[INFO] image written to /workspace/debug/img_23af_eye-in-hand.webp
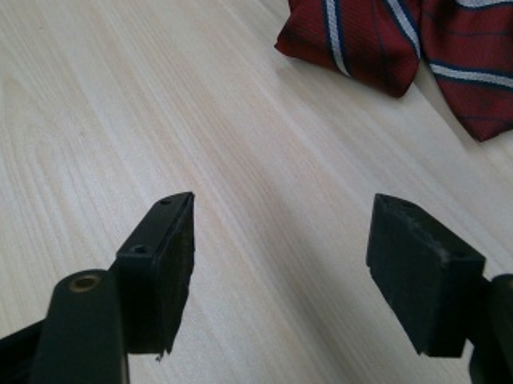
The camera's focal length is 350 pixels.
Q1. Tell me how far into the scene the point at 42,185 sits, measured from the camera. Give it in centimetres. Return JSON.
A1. {"answer_cm": 18.1}

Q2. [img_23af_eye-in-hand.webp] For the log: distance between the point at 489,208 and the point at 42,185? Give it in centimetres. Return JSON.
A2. {"answer_cm": 21.6}

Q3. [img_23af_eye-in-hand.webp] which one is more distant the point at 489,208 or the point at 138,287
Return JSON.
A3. {"answer": "point at 489,208"}

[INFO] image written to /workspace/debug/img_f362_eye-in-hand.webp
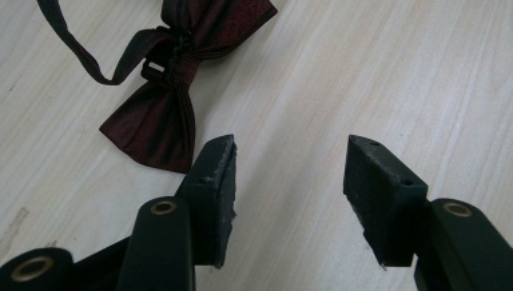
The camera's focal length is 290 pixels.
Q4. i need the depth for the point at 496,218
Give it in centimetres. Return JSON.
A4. {"answer_cm": 16.1}

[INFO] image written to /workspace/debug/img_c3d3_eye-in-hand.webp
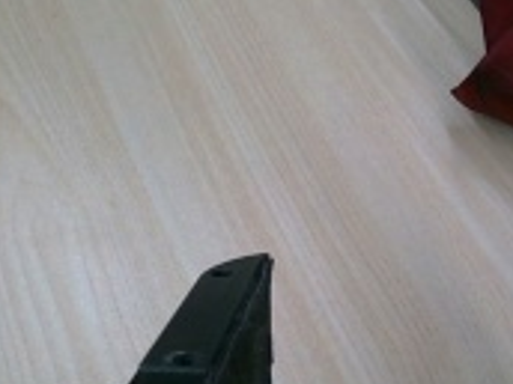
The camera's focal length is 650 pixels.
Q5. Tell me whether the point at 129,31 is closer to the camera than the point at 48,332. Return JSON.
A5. {"answer": false}

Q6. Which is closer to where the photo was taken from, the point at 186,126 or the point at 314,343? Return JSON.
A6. {"answer": "point at 314,343"}

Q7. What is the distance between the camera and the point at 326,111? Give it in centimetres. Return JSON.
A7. {"answer_cm": 21.2}

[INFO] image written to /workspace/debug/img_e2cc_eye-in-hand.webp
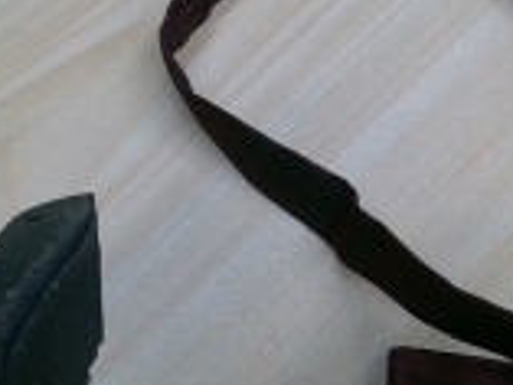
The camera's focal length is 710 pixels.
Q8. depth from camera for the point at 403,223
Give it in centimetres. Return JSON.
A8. {"answer_cm": 16.2}

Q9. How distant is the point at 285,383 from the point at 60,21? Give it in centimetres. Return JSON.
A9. {"answer_cm": 11.6}

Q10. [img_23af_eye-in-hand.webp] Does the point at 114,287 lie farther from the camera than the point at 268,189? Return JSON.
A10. {"answer": false}

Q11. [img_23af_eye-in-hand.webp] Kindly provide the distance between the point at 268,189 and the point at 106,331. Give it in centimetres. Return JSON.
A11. {"answer_cm": 11.7}

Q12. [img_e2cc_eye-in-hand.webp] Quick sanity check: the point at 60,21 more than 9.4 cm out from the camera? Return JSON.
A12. {"answer": true}

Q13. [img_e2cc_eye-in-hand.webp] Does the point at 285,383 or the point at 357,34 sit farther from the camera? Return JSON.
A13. {"answer": "point at 357,34"}

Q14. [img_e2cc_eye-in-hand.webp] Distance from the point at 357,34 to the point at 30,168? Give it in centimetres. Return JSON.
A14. {"answer_cm": 9.0}

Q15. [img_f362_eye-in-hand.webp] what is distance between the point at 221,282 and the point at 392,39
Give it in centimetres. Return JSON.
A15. {"answer_cm": 18.2}

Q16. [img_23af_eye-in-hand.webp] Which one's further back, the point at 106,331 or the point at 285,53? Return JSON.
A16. {"answer": "point at 285,53"}

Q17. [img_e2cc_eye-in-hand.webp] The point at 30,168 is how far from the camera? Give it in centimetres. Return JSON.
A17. {"answer_cm": 17.5}

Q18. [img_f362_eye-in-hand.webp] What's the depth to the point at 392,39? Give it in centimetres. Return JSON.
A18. {"answer_cm": 18.5}

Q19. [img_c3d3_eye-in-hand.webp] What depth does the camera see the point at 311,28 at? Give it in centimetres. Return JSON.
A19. {"answer_cm": 22.6}

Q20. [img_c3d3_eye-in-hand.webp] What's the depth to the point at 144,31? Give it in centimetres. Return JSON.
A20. {"answer_cm": 24.3}

